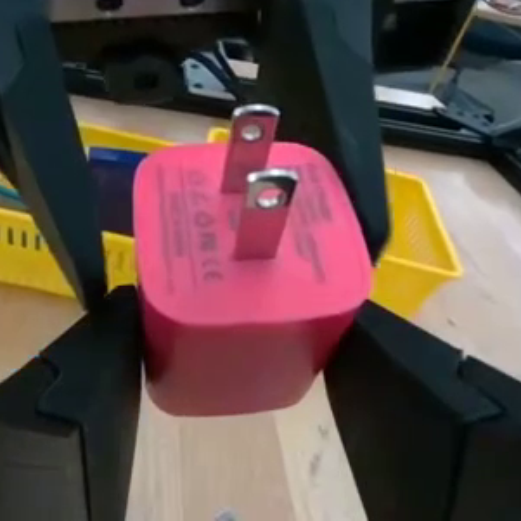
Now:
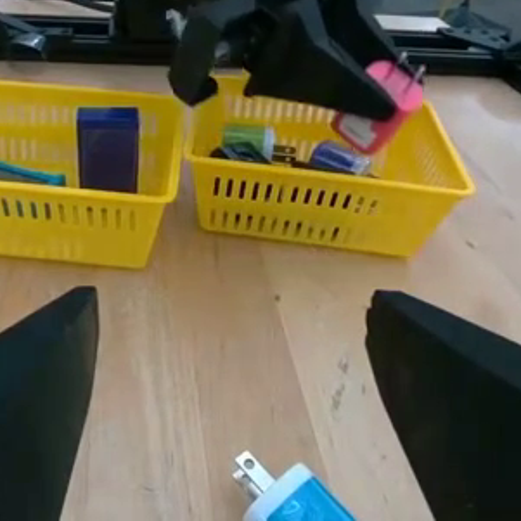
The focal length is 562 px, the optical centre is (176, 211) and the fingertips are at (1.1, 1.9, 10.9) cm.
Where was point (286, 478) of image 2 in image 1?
out of view
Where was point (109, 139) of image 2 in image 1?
[118, 180]
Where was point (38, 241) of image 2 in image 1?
[36, 271]
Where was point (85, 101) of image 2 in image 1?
[97, 140]
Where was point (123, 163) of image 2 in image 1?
[127, 206]
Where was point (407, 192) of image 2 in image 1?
[395, 266]
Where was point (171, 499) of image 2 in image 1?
out of view
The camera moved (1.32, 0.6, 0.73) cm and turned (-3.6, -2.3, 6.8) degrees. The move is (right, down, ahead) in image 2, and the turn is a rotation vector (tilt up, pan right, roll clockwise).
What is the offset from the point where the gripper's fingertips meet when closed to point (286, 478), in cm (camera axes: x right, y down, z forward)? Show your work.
Match in image 1: out of view, so can't triangulate
Depth ~ 18.3 cm
Right of the camera = (x - centre x) * depth / focal length = (286 - 176) * 18.3 / 562 = 3.6 cm
Down from the camera = (y - centre y) * depth / focal length = (478 - 211) * 18.3 / 562 = 8.7 cm
Offset = (right, down, depth) - fingertips = (3.6, 8.7, 18.3) - (1.1, 1.9, 10.9) = (2.5, 6.8, 7.4) cm
Between the fingers? no
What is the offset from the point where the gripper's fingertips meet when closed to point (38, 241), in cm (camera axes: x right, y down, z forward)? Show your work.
Match in image 1: (36, 271)
Lens distortion: small
Without the rotation = (36, 271) rotated by (3.6, 2.3, -6.8) degrees = (66, 250)
Shift in x = 66 - 38 = 28 px
Pixels from centre = 66 - 176 = -110 px
Depth = (focal length * move right - pixels from centre * move ahead) / shift = (562 * 1.32 - (-110) * 0.73) / 28 = (741.84 - (-80.3)) / 28 = 822.14 / 28 = 29.4 cm
Right of the camera = (x - centre x) * depth / focal length = (38 - 176) * 29.4 / 562 = -7.2 cm
Down from the camera = (y - centre y) * depth / focal length = (241 - 211) * 29.4 / 562 = 1.6 cm
Offset = (right, down, depth) - fingertips = (-7.2, 1.6, 29.4) - (1.1, 1.9, 10.9) = (-8.3, -0.3, 18.5) cm
Between the fingers? no
